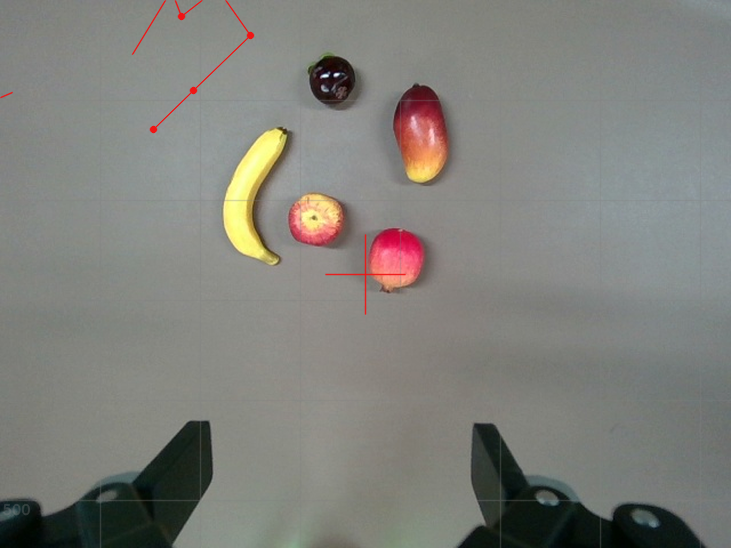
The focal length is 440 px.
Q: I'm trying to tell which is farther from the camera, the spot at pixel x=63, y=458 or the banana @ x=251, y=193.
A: The spot at pixel x=63, y=458.
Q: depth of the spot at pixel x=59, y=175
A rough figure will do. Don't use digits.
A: Sixty-seven centimetres.
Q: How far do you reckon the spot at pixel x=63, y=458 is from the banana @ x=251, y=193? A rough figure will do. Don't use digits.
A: Fifty-six centimetres.
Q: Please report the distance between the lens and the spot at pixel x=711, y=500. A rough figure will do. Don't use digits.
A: Sixty-four centimetres.
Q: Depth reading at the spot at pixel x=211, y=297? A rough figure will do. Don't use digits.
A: Sixty-eight centimetres.
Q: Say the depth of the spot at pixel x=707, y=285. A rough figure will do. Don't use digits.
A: Sixty centimetres.
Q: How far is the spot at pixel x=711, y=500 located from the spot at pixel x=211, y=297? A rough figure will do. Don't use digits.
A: Seventy-nine centimetres.
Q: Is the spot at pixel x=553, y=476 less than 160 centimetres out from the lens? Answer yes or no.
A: Yes.
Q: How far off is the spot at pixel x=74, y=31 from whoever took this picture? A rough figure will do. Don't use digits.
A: Sixty-four centimetres.
